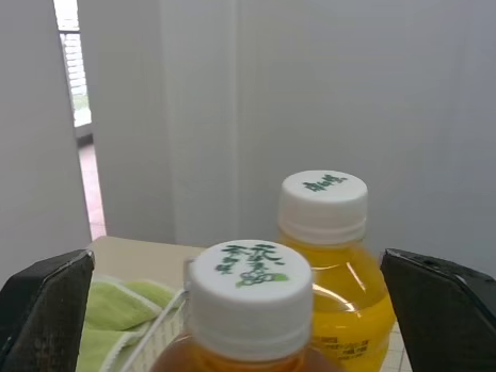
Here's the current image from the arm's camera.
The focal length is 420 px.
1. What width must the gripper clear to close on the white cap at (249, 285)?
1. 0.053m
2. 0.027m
2
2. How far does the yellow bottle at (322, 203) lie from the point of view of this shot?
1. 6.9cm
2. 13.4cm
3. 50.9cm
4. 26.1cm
2
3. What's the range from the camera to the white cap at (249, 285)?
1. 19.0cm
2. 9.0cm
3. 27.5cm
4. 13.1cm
2
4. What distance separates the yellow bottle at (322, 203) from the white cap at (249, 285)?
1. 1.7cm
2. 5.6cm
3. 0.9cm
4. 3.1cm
2
